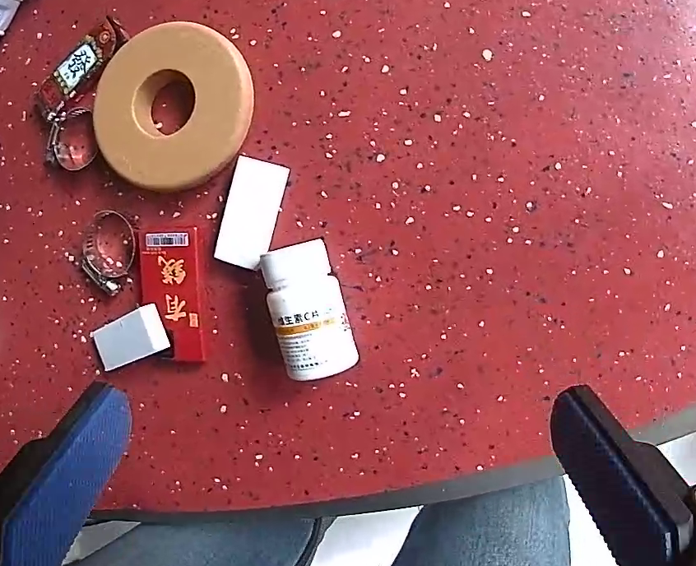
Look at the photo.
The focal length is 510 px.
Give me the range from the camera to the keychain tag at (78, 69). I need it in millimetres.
231 mm
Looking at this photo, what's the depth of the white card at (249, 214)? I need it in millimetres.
232 mm
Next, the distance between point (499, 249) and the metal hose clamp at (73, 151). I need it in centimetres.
23.4 cm
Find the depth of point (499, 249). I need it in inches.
8.9 in
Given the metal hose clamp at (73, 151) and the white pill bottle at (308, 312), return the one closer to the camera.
The white pill bottle
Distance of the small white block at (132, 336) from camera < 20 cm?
No
